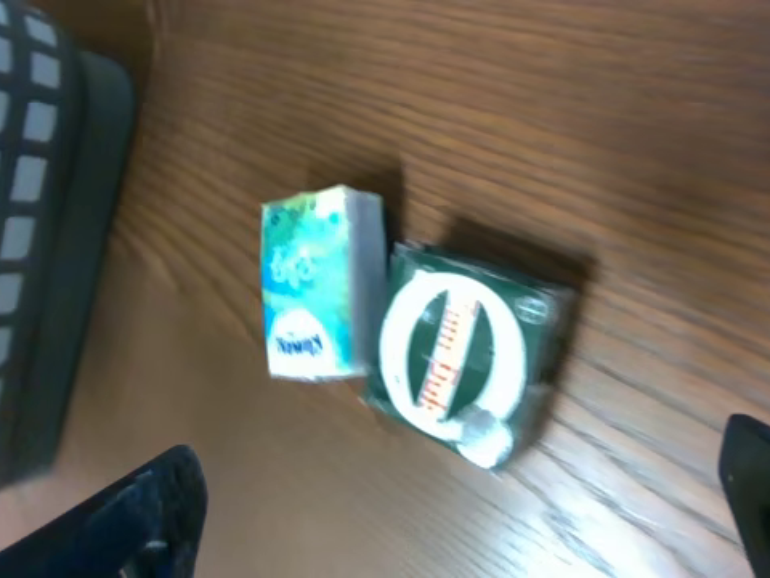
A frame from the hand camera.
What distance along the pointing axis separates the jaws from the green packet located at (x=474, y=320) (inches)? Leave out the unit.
3.2
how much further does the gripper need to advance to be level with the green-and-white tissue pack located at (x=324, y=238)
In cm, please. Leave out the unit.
12.1
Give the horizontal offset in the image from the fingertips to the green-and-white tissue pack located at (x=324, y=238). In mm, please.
48 to the left
